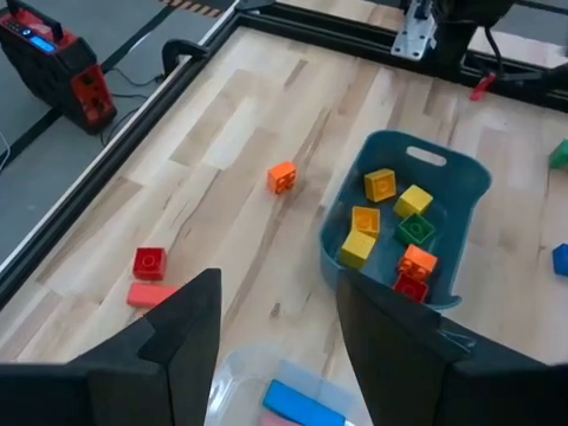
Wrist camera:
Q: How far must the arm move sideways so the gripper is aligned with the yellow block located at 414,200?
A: right 19.2 cm
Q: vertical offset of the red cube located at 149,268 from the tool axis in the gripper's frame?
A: down 14.6 cm
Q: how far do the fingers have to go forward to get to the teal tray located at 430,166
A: approx. 36.7 cm
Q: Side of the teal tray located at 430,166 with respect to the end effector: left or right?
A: right
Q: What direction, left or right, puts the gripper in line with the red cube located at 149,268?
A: left
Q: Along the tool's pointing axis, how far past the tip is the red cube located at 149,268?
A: approx. 29.0 cm
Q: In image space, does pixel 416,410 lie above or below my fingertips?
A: below
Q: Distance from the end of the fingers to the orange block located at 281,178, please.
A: approx. 38.5 cm
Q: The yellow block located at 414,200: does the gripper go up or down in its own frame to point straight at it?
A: down
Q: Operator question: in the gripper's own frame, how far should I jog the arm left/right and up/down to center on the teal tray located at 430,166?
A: right 21.5 cm, down 4.6 cm
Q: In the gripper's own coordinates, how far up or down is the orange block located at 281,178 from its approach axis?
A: down 6.5 cm
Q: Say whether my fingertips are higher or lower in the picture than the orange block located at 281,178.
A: lower
